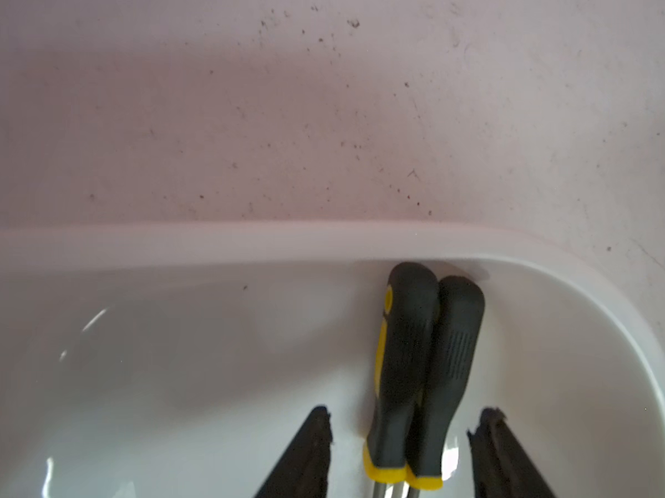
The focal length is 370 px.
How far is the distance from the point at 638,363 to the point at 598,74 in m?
0.11

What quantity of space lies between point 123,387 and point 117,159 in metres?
0.06

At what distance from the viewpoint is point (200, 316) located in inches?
4.88

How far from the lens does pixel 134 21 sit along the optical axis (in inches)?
4.64

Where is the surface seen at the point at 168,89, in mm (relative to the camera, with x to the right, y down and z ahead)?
(-47, -45, 119)

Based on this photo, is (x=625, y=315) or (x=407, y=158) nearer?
(x=625, y=315)

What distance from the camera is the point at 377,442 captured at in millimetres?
113

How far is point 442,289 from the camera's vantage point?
0.357ft

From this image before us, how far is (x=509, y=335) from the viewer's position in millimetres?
121

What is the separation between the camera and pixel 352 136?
12.2cm

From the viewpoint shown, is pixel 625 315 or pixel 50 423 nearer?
pixel 625 315

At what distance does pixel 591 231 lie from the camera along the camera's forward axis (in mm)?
128

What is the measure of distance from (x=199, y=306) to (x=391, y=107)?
85mm

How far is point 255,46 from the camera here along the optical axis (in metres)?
0.12

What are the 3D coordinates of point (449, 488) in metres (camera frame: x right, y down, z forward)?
(0.043, 0.080, 0.134)

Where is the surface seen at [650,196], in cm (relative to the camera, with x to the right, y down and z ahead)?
(12.8, -1.9, 12.8)

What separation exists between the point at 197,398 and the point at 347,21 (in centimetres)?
12.1

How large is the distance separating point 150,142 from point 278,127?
3.7 cm

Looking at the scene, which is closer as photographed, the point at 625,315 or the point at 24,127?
the point at 625,315

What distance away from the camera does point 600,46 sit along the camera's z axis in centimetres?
12.1

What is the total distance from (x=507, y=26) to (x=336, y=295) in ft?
0.35
